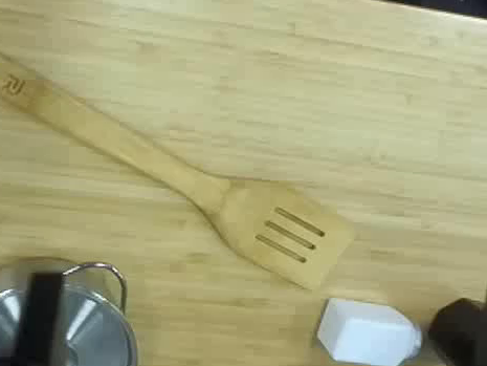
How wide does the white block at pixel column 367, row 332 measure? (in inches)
Best guess: 1.7 inches.
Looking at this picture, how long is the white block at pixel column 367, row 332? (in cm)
Roughly 7.5 centimetres at its longest.
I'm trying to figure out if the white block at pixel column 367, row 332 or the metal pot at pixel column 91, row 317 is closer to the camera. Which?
The metal pot, I think.
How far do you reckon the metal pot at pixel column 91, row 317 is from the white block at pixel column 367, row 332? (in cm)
Roughly 21.0 centimetres.
